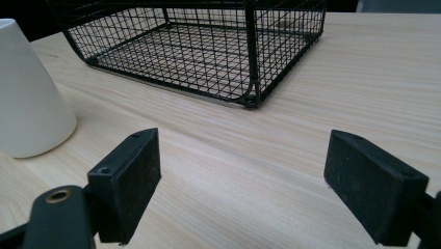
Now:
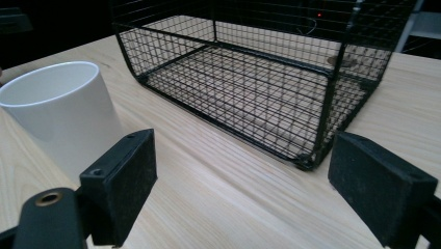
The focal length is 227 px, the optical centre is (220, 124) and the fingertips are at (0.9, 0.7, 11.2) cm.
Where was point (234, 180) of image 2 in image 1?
[181, 127]
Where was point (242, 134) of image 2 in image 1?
[189, 88]
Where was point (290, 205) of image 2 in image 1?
[237, 139]
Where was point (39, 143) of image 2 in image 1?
out of view
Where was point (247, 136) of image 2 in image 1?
[193, 89]
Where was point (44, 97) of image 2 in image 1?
out of view
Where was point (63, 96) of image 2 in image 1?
out of view
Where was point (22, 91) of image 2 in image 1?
out of view
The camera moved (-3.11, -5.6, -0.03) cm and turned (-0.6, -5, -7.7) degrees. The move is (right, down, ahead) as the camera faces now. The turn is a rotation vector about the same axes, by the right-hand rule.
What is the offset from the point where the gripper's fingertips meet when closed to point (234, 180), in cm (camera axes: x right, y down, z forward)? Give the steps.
In image 1: (181, 127)
Lens distortion: small
Corrected for the turn = (181, 127) rotated by (0.6, 5, 7.7) degrees = (201, 121)
Disparity in y = 121 - 180 = -59 px
Pixels from centre = 121 - 124 = -3 px
Depth = (focal length * move down - pixels from centre * move ahead) / disparity = (227 * (-5.6) - (-3) * (-0.03)) / (-59) = (-1271.2 - 0.09) / (-59) = -1271.29 / (-59) = 21.5 cm
Right of the camera = (x - centre x) * depth / focal length = (234 - 220) * 21.5 / 227 = 1.3 cm
Down from the camera = (y - centre y) * depth / focal length = (180 - 124) * 21.5 / 227 = 5.3 cm
Offset = (right, down, depth) - fingertips = (1.3, 5.3, 21.5) - (0.9, 0.7, 11.2) = (0.4, 4.6, 10.3) cm
Between the fingers? no
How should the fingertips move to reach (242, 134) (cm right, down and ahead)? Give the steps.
In image 1: (189, 88)
Lens distortion: small
Corrected for the turn = (189, 88) rotated by (0.6, 5, 7.7) degrees = (214, 83)
Disparity in y = 83 - 134 = -51 px
Pixels from centre = 83 - 124 = -41 px
Depth = (focal length * move down - pixels from centre * move ahead) / disparity = (227 * (-5.6) - (-41) * (-0.03)) / (-51) = (-1271.2 - 1.23) / (-51) = -1272.43 / (-51) = 24.9 cm
Right of the camera = (x - centre x) * depth / focal length = (242 - 220) * 24.9 / 227 = 2.4 cm
Down from the camera = (y - centre y) * depth / focal length = (134 - 124) * 24.9 / 227 = 1.1 cm
Offset = (right, down, depth) - fingertips = (2.4, 1.1, 24.9) - (0.9, 0.7, 11.2) = (1.5, 0.4, 13.7) cm
Between the fingers? no
